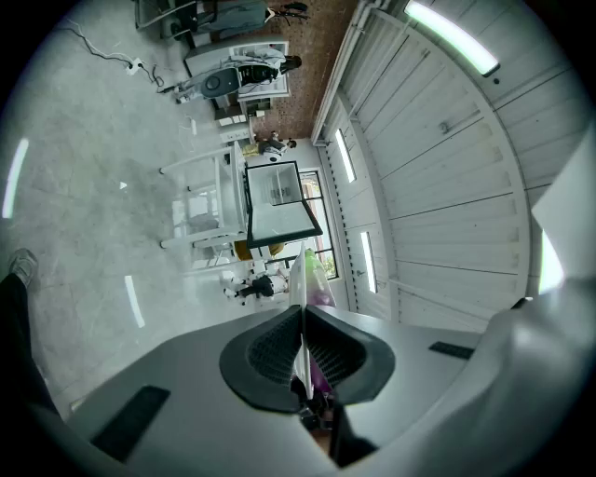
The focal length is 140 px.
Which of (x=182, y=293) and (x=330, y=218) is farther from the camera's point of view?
(x=330, y=218)

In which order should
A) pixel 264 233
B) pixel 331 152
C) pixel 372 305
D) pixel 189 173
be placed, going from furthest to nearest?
pixel 331 152, pixel 372 305, pixel 189 173, pixel 264 233

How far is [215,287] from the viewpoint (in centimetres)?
176.2

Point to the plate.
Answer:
(301, 279)

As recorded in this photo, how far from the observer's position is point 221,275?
6.627ft

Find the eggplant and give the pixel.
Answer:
[322, 291]

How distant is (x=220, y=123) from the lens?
237.2 cm

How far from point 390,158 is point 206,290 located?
328.7cm

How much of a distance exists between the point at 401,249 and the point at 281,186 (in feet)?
6.984

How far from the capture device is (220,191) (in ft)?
3.420

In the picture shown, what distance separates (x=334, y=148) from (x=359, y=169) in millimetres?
1386

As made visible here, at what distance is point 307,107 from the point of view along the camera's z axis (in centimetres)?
290.9

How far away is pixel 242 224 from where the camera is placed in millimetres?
987

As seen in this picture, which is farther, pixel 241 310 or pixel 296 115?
pixel 296 115

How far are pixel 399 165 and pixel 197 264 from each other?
3096mm

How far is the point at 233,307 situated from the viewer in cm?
213.6

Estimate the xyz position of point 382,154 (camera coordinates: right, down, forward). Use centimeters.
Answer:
(138.8, -141.2, 203.0)

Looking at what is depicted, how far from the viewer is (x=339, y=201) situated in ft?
13.577

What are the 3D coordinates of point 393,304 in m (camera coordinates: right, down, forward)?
(1.773, 1.318, 2.283)
